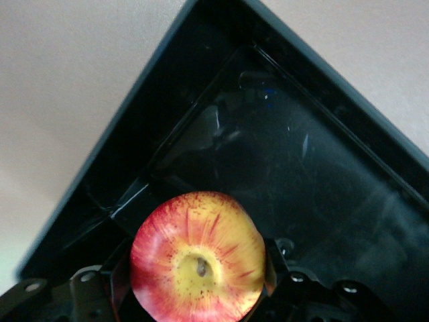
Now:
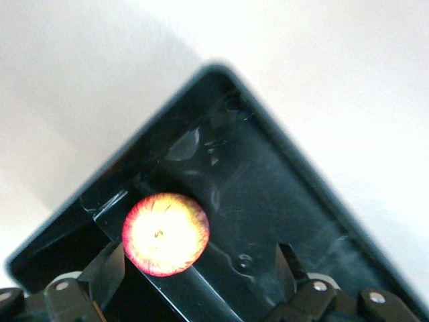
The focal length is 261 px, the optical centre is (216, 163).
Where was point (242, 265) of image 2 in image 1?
[283, 251]
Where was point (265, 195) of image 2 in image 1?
[301, 167]
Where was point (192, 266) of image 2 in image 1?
hidden
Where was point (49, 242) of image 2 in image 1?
[64, 246]
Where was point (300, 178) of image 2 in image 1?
[344, 142]
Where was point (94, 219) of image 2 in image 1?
[112, 217]
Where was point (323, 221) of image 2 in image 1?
[378, 191]
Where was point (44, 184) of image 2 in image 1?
[56, 184]
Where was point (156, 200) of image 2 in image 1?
moved
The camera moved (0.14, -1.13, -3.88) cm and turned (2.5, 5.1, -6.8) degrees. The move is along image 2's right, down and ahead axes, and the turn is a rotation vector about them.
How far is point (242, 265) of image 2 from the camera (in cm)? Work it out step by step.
Same point in image 1: (283, 251)
Lens distortion: small
Without the rotation = (283, 251) rotated by (-2.5, -5.1, 6.8) degrees = (248, 268)
Shift in x = 248 - 242 = 6 px, too small to triangulate
Depth ≈ 27.6 cm
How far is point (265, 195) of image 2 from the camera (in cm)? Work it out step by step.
Same point in image 1: (301, 167)
Lens distortion: small
Without the rotation = (301, 167) rotated by (-2.5, -5.1, 6.8) degrees = (274, 187)
Shift in x = 274 - 265 = 9 px, too small to triangulate
Depth ≈ 25.6 cm
